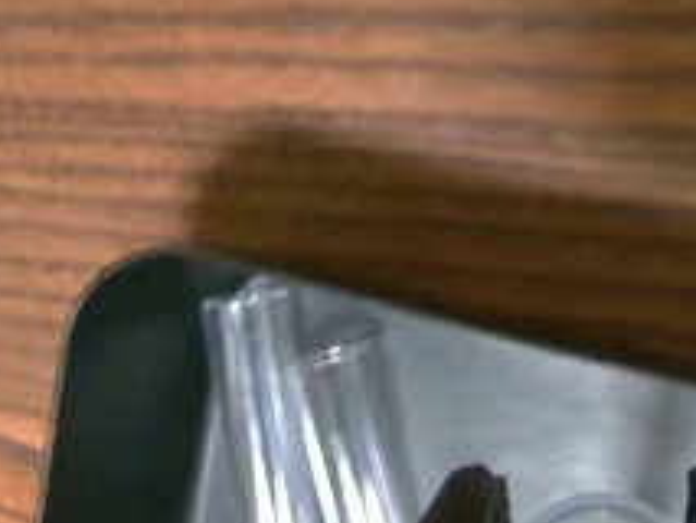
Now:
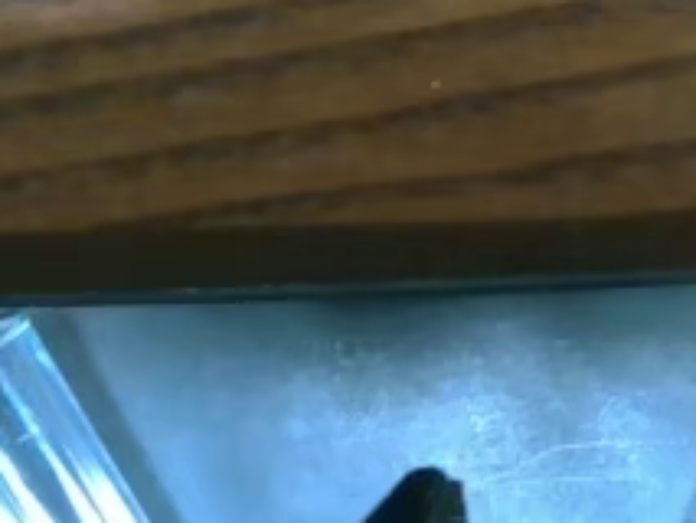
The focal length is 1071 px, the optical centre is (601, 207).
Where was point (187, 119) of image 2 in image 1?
[576, 261]
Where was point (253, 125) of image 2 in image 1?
[613, 275]
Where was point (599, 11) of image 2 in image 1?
out of view
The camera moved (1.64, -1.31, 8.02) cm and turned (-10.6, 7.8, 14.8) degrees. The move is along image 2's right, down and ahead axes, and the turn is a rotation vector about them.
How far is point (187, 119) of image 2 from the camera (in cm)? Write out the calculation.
Same point in image 1: (576, 261)
Lens distortion: small
Corrected for the turn = (576, 261) rotated by (10.6, -7.8, -14.8) degrees = (418, 87)
Parallax in x = 418 − 187 = 231 px
Pixels from centre = 418 − 601 = -183 px
Depth = (focal length × move right − pixels from centre × move ahead) / parallax = (1071 × 1.64 − (-183) × 8.02) / 231 = (1756.44 − (-1467.66)) / 231 = 3224.1 / 231 = 14.0 cm
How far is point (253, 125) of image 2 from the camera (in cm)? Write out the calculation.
Same point in image 1: (613, 275)
Lens distortion: small
Corrected for the turn = (613, 275) rotated by (10.6, -7.8, -14.8) degrees = (459, 91)
Parallax in x = 459 − 253 = 206 px
Pixels from centre = 459 − 601 = -142 px
Depth = (focal length × move right − pixels from centre × move ahead) / parallax = (1071 × 1.64 − (-142) × 8.02) / 206 = (1756.44 − (-1138.84)) / 206 = 2895.28 / 206 = 14.1 cm
